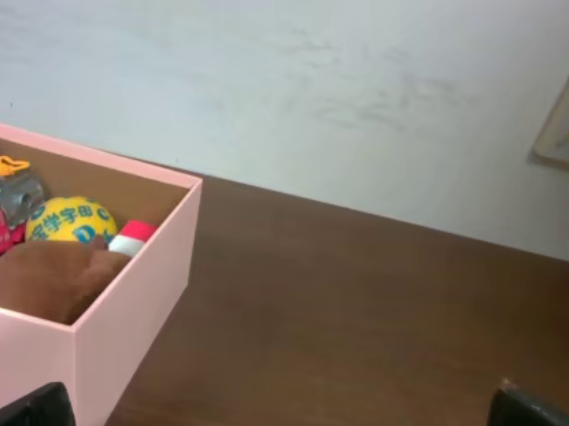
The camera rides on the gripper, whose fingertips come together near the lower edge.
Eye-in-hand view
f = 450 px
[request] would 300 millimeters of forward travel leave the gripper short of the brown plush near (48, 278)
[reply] No
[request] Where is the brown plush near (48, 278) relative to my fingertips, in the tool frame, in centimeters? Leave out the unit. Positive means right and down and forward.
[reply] -13.7, 5.2, 14.9
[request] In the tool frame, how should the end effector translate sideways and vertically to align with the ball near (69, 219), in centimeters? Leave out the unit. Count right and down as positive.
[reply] -16.1, 4.7
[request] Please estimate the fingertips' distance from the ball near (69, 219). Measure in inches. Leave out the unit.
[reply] 11.2
